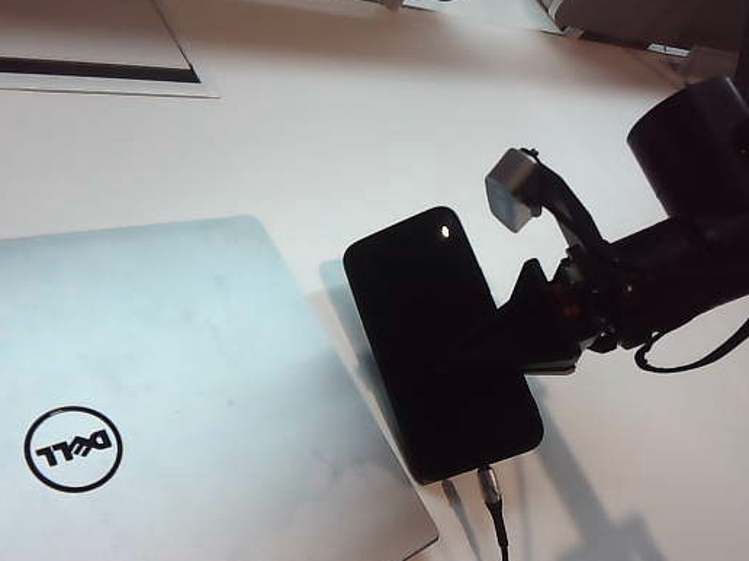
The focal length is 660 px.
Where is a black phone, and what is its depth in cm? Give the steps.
Location: (466, 412)
Opposite edges: (397, 224), (482, 466)
Apparent span = sqrt((482 - 397)^2 + (466 - 224)^2) = 256 px
Physical span ≈ 15.9 cm
Depth = focal length * physical span / apparent span = 660 * 15.9 / 256 = 41.0 cm
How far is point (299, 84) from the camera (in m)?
0.567
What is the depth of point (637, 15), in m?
1.043
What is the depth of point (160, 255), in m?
0.370
